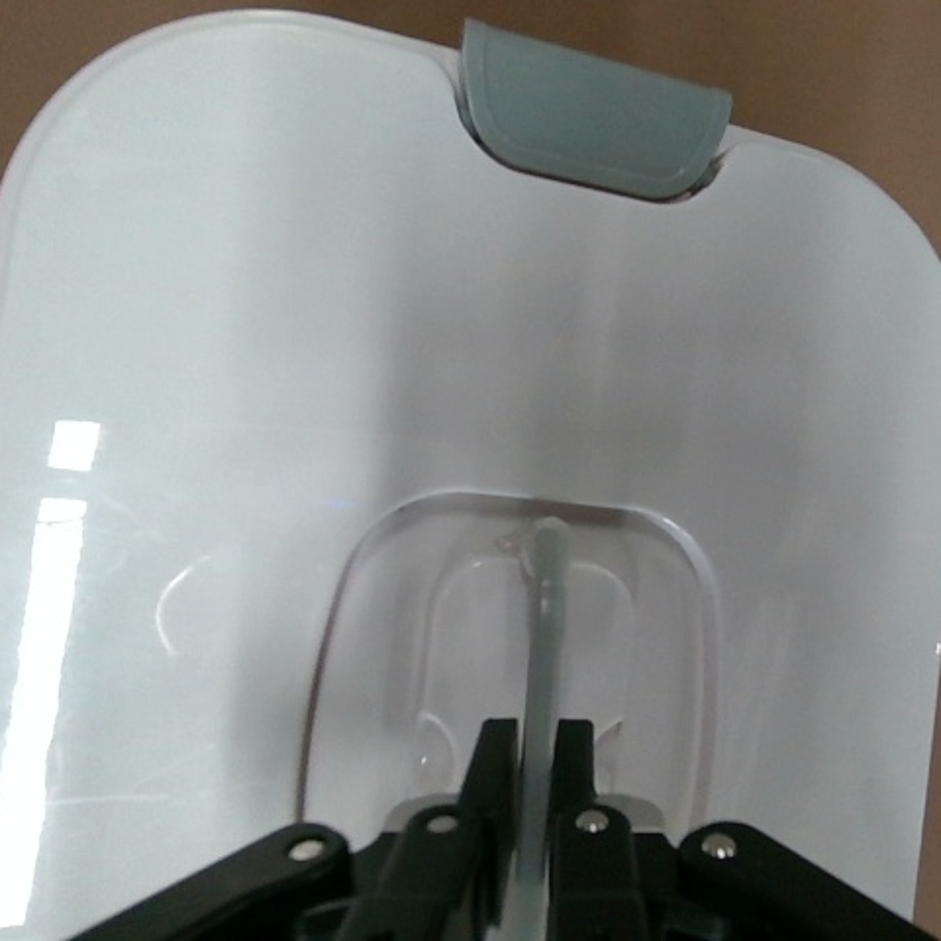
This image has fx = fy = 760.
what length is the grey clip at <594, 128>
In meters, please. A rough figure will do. 0.07 meters
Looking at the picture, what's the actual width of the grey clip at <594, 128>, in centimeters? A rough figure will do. 3 centimeters
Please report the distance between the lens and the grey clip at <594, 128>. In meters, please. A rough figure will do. 0.20 meters
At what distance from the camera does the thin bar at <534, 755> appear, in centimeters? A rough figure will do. 15 centimeters
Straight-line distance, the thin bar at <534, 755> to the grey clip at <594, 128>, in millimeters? 153 millimeters
